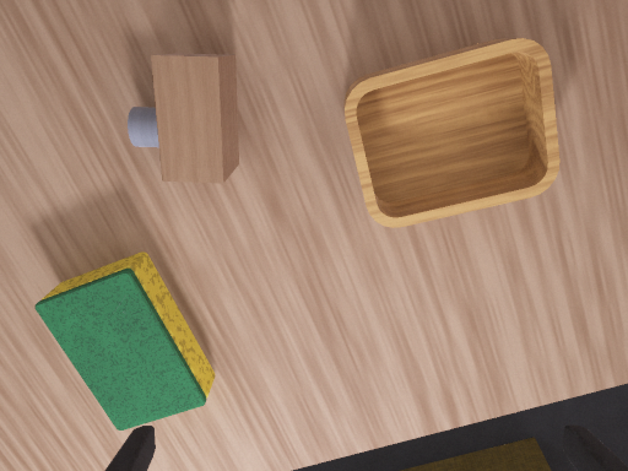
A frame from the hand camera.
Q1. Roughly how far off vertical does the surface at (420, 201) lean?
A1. 1°

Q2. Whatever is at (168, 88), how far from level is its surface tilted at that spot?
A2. 0°

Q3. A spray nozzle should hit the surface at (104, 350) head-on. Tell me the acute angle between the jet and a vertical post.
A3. 0°

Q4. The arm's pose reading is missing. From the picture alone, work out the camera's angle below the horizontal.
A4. 68°

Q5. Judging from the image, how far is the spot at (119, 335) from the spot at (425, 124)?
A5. 22.4 centimeters

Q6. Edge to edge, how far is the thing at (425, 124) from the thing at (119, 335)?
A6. 14.4 centimeters

